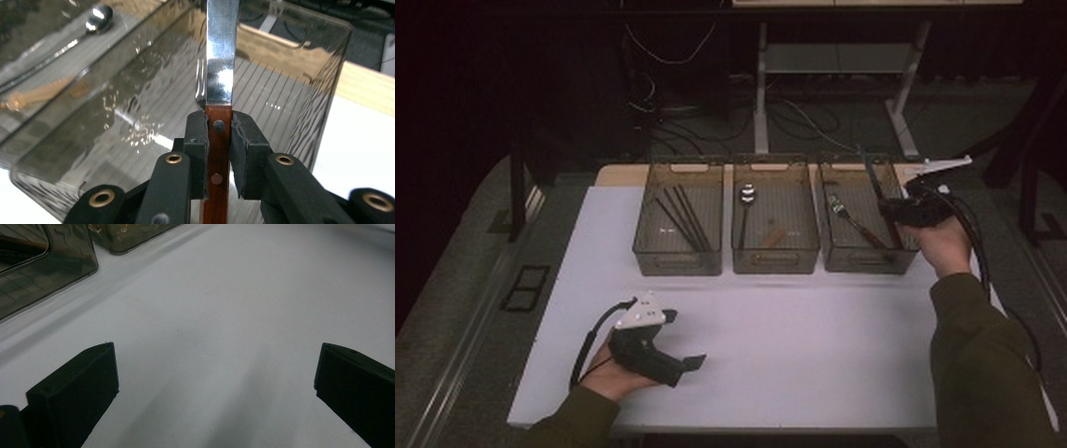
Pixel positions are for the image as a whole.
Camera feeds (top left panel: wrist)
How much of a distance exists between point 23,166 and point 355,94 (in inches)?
13.08

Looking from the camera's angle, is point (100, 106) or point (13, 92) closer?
point (100, 106)

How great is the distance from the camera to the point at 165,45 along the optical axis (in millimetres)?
205

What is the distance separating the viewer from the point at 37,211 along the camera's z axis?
0.174 metres

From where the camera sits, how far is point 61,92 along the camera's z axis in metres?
0.148

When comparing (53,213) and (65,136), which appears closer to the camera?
(53,213)

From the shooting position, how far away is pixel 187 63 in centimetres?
26.1

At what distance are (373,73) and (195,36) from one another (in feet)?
0.784

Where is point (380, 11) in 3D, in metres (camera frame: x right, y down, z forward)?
(1.279, -0.699, 1.410)

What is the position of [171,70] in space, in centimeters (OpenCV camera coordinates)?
(-2.9, -4.8, 23.5)

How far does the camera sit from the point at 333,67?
0.601 ft

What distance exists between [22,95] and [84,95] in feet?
0.381

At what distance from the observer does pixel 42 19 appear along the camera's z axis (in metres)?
0.259

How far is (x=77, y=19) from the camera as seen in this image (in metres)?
0.292

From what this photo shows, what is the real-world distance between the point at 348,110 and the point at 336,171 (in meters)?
0.076

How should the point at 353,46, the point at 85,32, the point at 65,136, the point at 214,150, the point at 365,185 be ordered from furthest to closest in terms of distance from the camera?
the point at 353,46
the point at 85,32
the point at 365,185
the point at 65,136
the point at 214,150

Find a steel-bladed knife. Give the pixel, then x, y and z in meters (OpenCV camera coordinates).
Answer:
(219,88), at (0.009, -0.010, 0.083)

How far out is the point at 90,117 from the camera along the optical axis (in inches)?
6.06
